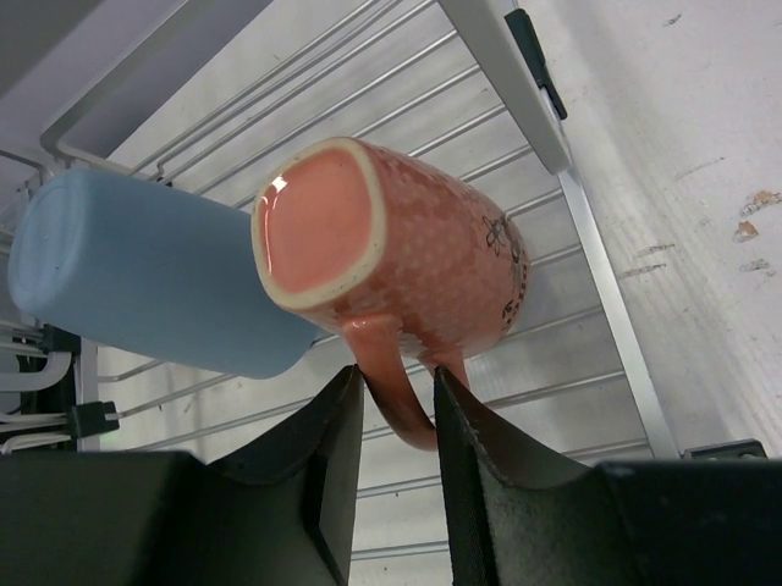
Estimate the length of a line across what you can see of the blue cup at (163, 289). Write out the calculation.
Actual span ≈ 6.5 cm
Edges: (146, 354), (190, 194)
Span in pixels = √((190 − 146)² + (354 − 194)²) = 166 px
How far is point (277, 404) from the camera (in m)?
0.30
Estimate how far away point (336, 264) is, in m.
0.11
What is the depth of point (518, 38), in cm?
15.2
